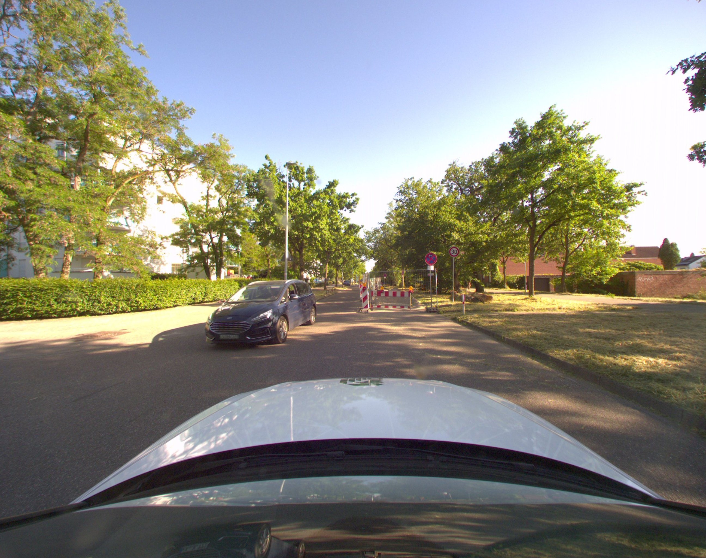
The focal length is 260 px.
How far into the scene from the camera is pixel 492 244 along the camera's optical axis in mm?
20051

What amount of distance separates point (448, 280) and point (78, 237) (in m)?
26.9

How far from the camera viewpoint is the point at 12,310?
1000 centimetres

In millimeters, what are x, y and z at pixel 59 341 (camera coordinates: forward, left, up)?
(7276, 8219, -1748)

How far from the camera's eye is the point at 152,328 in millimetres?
9150

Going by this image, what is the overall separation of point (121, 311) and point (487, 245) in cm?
2203

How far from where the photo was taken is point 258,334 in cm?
643

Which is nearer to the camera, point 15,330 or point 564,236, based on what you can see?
point 15,330

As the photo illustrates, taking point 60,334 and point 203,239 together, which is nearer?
point 60,334

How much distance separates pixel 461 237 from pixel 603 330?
13384mm

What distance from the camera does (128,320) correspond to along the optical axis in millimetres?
10520

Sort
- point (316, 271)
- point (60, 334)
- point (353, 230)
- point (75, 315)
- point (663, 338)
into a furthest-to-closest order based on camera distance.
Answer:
1. point (316, 271)
2. point (353, 230)
3. point (75, 315)
4. point (60, 334)
5. point (663, 338)

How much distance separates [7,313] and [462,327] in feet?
54.6

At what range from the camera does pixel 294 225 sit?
20022mm

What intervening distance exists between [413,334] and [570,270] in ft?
80.9

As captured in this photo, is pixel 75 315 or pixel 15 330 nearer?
pixel 15 330

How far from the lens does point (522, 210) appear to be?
14.7 metres

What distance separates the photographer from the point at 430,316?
1119cm

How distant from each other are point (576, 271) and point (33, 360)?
32.4 metres

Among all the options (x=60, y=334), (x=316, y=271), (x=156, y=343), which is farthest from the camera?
(x=316, y=271)

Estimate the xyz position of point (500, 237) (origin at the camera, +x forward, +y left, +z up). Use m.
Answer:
(20.54, -11.11, 3.10)

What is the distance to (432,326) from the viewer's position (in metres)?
8.67

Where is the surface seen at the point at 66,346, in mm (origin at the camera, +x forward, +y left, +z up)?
(6831, 7546, -1773)
